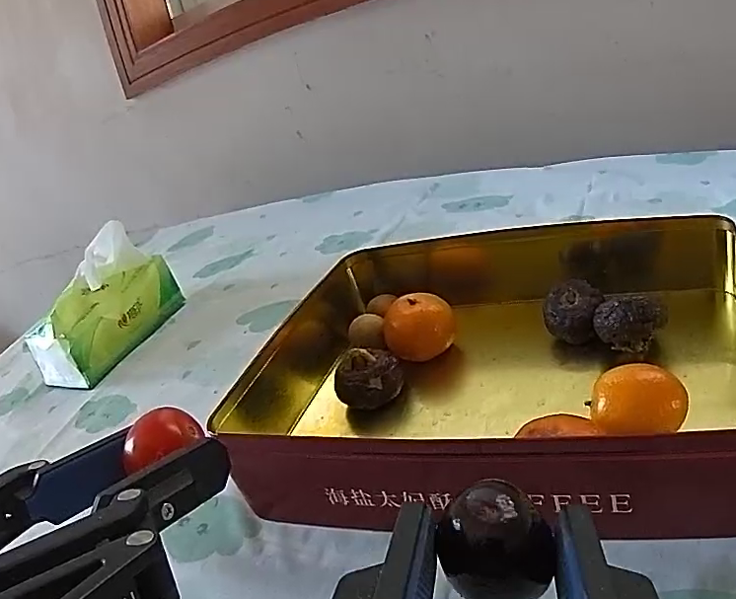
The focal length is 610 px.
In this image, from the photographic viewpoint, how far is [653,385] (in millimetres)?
221

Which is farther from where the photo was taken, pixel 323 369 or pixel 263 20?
pixel 263 20

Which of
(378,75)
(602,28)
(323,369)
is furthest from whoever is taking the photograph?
(378,75)

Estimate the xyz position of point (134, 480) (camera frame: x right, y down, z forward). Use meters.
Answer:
(-0.070, 0.050, 0.163)

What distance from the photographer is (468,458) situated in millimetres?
203

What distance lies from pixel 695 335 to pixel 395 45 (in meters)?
0.585

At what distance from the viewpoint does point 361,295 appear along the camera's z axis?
0.401 m

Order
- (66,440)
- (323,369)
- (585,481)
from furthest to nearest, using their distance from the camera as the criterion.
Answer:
(66,440) → (323,369) → (585,481)

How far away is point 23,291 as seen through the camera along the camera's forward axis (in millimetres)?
1553

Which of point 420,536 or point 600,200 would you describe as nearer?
point 420,536

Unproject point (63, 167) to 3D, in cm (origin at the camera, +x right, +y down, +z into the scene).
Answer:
(-66.8, -29.5, 118.3)

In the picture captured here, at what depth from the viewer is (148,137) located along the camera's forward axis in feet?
3.352

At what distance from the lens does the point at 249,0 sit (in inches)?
31.01

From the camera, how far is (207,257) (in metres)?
0.687

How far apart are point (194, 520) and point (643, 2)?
0.647 m

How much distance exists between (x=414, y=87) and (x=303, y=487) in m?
0.622

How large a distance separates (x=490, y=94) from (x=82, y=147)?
2.769 ft

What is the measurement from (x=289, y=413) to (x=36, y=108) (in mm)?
1170

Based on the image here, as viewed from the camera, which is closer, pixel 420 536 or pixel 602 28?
pixel 420 536

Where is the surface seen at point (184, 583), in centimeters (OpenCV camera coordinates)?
(-9.1, 12.7, 25.3)

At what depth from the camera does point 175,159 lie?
39.98 inches

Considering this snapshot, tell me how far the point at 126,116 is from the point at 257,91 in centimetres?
31.8

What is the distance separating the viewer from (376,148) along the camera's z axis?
2.703 feet
